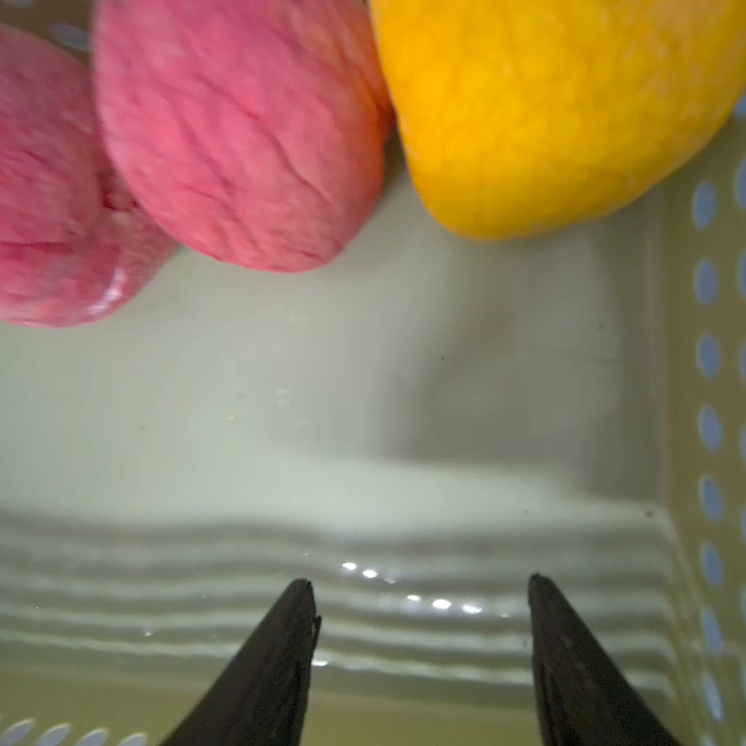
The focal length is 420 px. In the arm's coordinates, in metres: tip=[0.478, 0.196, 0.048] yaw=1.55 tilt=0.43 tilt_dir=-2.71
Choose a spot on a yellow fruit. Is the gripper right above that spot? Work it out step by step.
Yellow fruit: at (530, 60)
Spot straight below the gripper: (442, 539)
Gap right in the picture: about 0.020 m
Gap up in the picture: about 0.093 m
Picture right, in the arm's axes = (cos(yaw), sin(yaw)) = (cos(1.55), sin(1.55)) = (0.021, 1.000)
Picture up, in the arm's axes = (-sin(yaw), cos(yaw)) = (-1.000, 0.021)
Move = gap right * picture right + gap up * picture up = 0.020 * (0.021, 1.000) + 0.093 * (-1.000, 0.021) = (-0.093, 0.022) m
Goal = tip + move = (0.478, 0.196) + (-0.093, 0.022) = (0.385, 0.218) m
Distance to move = sqrt((-0.093)^2 + 0.022^2) = 0.096 m
Lined up (within 0.02 m)? 0.096 >= 0.02, so no
